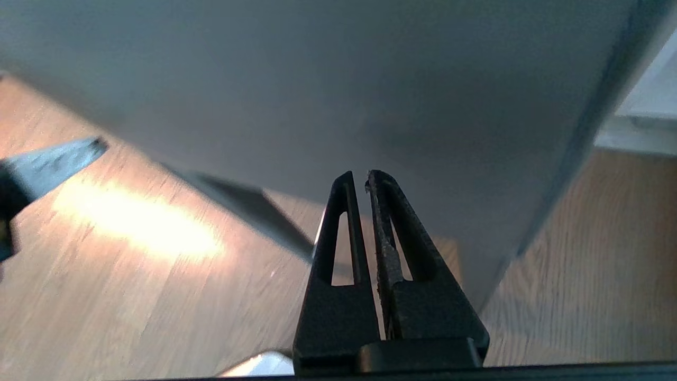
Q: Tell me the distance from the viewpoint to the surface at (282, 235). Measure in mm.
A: It's about 619mm away.
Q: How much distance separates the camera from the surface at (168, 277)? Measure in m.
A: The depth is 0.985m.
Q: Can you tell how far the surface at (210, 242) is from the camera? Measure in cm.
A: Around 98.2cm.
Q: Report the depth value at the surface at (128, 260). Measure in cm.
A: Its depth is about 105.6cm.
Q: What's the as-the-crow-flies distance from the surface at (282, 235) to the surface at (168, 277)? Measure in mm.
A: Just about 564mm.
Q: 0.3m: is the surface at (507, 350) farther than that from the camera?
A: yes
